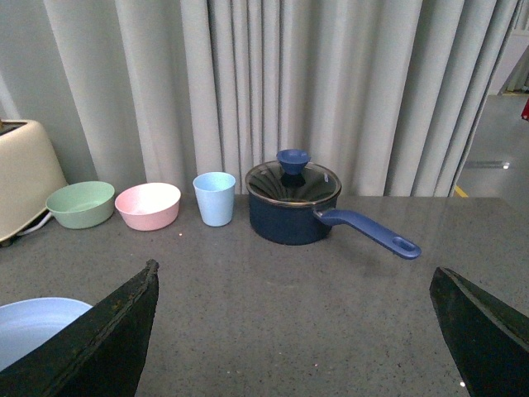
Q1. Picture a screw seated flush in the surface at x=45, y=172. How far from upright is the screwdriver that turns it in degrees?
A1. 86

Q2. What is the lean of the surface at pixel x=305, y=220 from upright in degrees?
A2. 8

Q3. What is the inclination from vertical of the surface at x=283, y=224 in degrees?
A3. 7

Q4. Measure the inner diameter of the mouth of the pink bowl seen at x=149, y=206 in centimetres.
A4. 11.3

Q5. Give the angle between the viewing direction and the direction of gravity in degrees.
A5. 62

